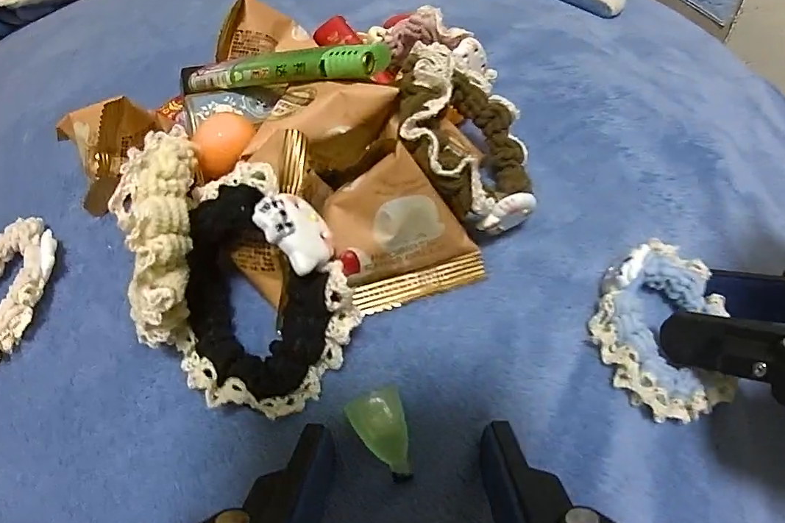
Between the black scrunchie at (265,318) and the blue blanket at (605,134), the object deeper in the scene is the blue blanket.
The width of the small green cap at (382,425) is 0.013 metres.
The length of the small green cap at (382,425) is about 0.024 metres.
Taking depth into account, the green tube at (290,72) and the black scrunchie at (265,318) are 0.087 metres apart.
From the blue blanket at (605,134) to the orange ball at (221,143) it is 0.174 metres.
